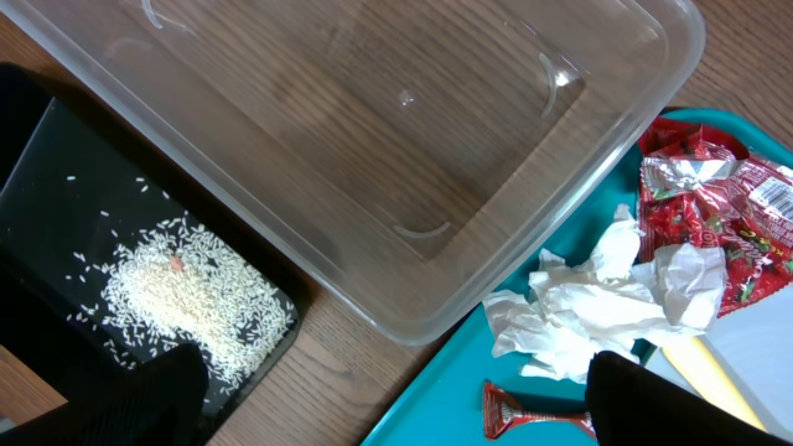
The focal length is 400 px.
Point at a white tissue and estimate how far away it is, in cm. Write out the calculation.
Location: (607, 302)
Edge pixels: (495, 339), (711, 248)
Apparent size = √((711 - 495)² + (339 - 248)²) = 234 px
Real size ≈ 12.9 cm
Depth = focal length × real size / apparent size = 400 × 12.9 / 234 = 22.1 cm
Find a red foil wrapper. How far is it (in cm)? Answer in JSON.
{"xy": [504, 414], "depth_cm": 26.6}
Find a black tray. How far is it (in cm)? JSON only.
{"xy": [53, 224], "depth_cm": 31.8}
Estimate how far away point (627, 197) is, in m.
0.254
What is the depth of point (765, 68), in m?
0.232
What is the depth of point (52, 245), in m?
0.321
